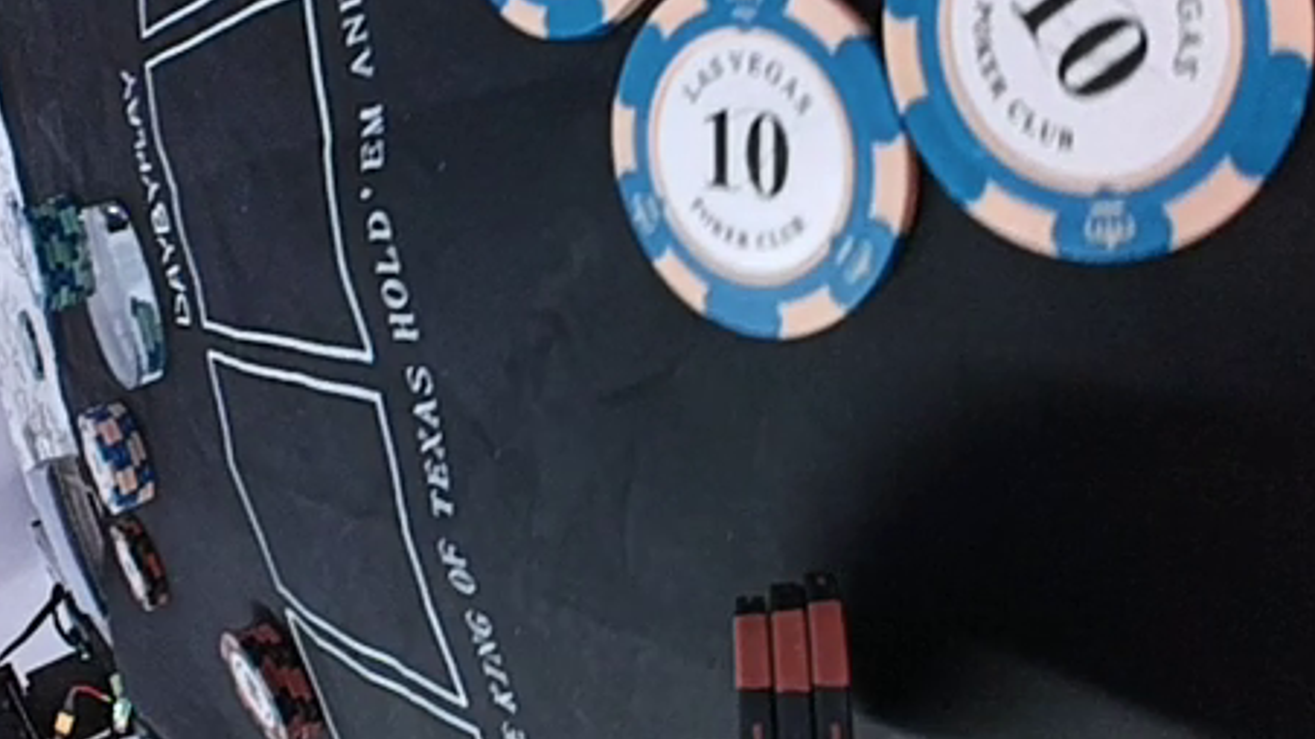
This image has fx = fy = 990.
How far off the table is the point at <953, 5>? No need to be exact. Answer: 0 cm
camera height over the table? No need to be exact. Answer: 8 cm
